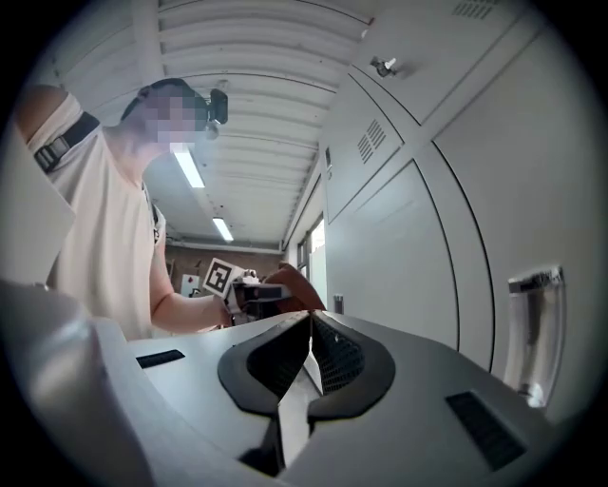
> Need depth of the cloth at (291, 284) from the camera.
That's 25.1 cm.
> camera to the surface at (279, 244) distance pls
454.4 cm, roughly.
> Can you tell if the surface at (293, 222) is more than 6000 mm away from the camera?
No
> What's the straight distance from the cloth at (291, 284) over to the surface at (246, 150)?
About 197.5 cm.
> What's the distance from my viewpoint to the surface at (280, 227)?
379.3 cm, roughly.
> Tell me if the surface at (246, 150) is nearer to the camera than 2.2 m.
Yes
